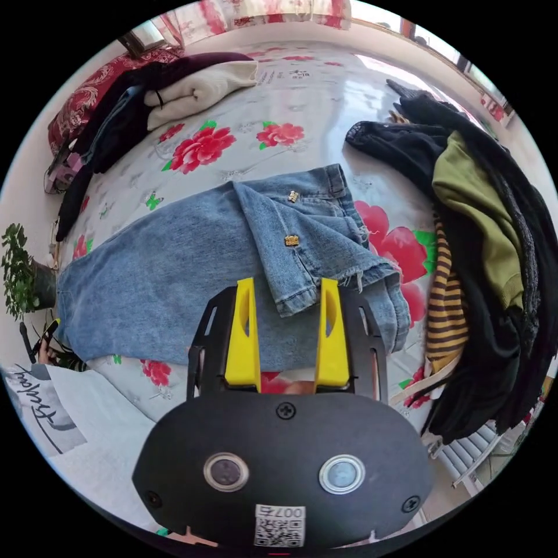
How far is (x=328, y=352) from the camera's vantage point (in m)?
0.068

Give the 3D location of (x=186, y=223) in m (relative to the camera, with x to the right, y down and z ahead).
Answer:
(-0.126, -0.085, 0.200)

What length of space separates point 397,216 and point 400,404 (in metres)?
0.277

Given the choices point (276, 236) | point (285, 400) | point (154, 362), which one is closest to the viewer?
point (285, 400)

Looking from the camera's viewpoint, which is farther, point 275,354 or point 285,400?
point 275,354

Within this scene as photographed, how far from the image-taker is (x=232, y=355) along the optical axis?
6.9 centimetres

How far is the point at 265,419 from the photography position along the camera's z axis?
4.2 centimetres

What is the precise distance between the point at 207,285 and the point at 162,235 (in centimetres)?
11.7

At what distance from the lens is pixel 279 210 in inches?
6.89

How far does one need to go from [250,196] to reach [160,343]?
249 millimetres

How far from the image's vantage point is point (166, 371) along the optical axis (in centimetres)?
21.7

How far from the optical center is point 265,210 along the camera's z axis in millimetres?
176

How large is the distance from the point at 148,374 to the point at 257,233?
12.44 inches

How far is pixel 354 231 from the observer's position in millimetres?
164

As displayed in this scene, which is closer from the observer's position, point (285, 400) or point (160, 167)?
point (285, 400)

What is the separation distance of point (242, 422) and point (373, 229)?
235mm

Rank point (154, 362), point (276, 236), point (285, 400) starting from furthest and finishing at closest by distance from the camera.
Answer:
1. point (154, 362)
2. point (276, 236)
3. point (285, 400)

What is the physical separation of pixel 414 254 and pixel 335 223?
0.128 meters

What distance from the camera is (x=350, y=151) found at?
0.666ft

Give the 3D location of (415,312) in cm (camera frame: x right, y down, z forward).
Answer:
(18.7, 3.8, 17.3)

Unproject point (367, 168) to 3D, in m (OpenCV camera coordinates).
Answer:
(0.143, -0.181, 0.197)

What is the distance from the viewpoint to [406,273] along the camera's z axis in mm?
179
